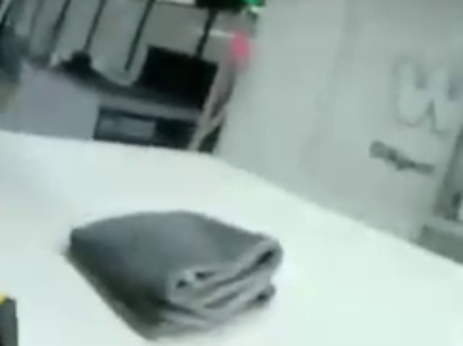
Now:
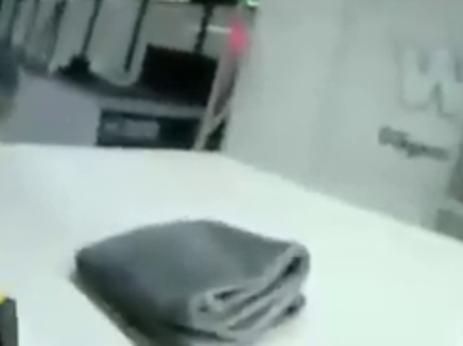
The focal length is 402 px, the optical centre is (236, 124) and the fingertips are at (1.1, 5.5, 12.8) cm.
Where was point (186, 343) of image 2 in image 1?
[164, 316]
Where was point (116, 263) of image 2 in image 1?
[106, 244]
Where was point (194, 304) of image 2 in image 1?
[173, 280]
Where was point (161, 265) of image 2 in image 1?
[147, 248]
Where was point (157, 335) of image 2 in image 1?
[139, 307]
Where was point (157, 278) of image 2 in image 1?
[143, 259]
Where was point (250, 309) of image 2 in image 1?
[224, 291]
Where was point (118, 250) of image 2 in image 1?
[108, 232]
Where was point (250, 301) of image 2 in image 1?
[225, 283]
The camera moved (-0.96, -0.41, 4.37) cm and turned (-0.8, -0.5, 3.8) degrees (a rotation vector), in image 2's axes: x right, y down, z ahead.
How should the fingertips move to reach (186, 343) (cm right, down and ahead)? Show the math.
In image 1: (164, 316)
Lens distortion: too large to triangulate
Depth by eye ≈ 28.1 cm
Right of the camera ≈ -3.9 cm
Down from the camera ≈ 17.2 cm
From the fingertips = (right, down, depth) − fingertips = (-3.9, 17.2, 28.1) − (1.1, 5.5, 12.8) = (-5.0, 11.7, 15.3) cm
Between the fingers? no
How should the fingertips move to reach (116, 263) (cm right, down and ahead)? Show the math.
In image 1: (106, 244)
Lens distortion: too large to triangulate
Depth by eye ≈ 33.6 cm
Right of the camera ≈ -10.8 cm
Down from the camera ≈ 12.5 cm
From the fingertips = (right, down, depth) − fingertips = (-10.8, 12.5, 33.6) − (1.1, 5.5, 12.8) = (-11.9, 7.0, 20.8) cm
Between the fingers? no
